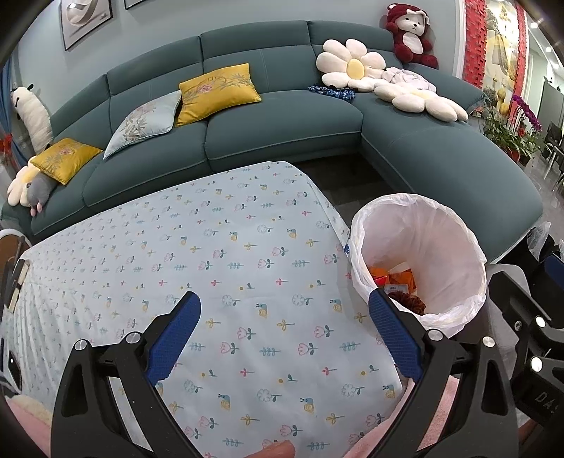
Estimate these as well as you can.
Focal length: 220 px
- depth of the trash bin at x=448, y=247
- ~13.4 inches.
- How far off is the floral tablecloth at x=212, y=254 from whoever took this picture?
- ~13.5 inches.
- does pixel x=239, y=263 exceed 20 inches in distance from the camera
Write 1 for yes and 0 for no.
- 0
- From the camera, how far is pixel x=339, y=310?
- ~10.4 inches.
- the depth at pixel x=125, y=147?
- ~32.1 inches.
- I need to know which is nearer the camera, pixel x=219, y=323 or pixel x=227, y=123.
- Pixel x=219, y=323.
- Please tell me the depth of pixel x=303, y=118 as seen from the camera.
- ~32.3 inches.
